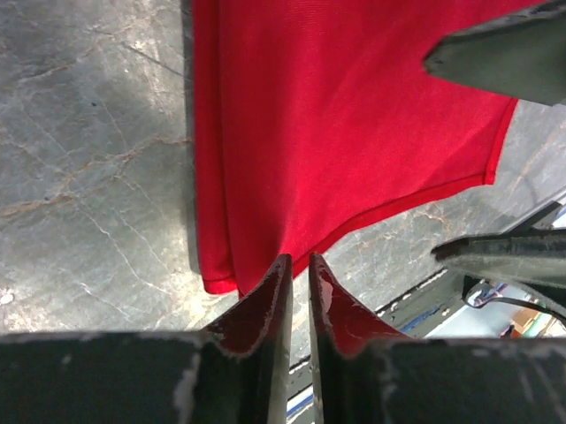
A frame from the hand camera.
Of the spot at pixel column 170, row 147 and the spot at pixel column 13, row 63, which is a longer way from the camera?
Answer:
The spot at pixel column 170, row 147 is farther.
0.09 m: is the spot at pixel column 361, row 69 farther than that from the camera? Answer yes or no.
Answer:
Yes
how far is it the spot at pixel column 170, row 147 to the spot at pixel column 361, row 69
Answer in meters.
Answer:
That's roughly 0.088 m.
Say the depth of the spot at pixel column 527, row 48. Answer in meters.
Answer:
Close to 0.110 m.
